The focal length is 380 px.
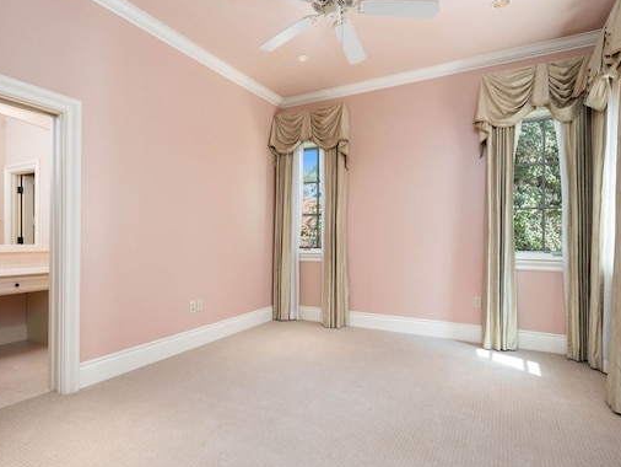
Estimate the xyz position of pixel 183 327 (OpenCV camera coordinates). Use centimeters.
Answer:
(-120, 88, 353)

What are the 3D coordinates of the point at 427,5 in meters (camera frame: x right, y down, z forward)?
(0.67, -1.31, 2.17)

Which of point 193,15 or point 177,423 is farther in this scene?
point 193,15

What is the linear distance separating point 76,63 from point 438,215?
11.6ft

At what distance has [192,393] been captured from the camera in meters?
2.59

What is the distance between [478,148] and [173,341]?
11.5 feet

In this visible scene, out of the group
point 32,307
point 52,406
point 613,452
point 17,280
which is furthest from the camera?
point 32,307

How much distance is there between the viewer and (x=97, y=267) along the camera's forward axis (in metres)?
2.76

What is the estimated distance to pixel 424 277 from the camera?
4.18 meters

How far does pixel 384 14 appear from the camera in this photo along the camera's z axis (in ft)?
7.49

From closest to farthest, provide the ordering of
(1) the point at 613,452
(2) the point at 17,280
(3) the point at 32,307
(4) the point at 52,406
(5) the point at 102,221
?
(1) the point at 613,452, (4) the point at 52,406, (5) the point at 102,221, (2) the point at 17,280, (3) the point at 32,307

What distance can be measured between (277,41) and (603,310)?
3302 millimetres

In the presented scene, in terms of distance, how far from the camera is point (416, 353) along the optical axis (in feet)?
11.7

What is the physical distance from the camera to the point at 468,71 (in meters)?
3.94

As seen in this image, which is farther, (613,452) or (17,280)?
(17,280)

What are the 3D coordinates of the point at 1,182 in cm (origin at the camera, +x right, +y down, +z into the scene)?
(-345, -57, 407)

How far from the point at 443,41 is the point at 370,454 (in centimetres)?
339

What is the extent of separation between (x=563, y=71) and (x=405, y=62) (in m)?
1.39

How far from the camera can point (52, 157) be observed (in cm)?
256

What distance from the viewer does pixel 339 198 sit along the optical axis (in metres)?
4.48

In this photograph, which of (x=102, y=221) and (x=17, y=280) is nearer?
(x=102, y=221)

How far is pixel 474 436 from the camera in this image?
83.2 inches

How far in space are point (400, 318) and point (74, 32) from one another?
397cm
